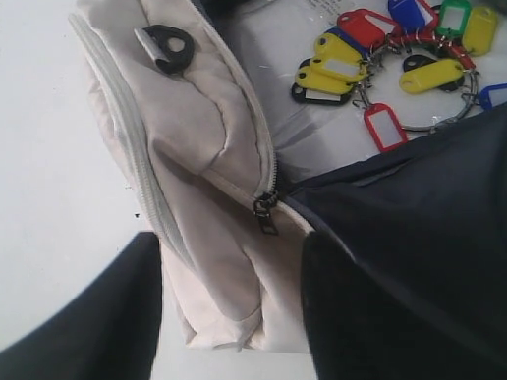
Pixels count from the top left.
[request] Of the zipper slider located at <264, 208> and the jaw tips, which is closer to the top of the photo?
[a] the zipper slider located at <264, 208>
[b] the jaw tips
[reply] a
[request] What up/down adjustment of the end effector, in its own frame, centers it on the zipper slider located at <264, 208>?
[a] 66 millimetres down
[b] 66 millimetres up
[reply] a
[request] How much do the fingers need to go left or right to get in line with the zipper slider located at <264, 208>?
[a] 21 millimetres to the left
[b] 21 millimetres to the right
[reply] b
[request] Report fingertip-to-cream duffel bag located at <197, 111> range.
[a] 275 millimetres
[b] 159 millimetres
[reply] b
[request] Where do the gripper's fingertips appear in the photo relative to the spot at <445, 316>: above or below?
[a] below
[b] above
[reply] b
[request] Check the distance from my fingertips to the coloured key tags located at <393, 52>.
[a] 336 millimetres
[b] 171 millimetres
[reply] a
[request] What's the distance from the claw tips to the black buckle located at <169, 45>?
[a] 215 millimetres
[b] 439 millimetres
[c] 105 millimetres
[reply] a
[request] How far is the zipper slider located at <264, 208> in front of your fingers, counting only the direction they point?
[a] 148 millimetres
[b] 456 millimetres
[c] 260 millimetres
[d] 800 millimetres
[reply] a
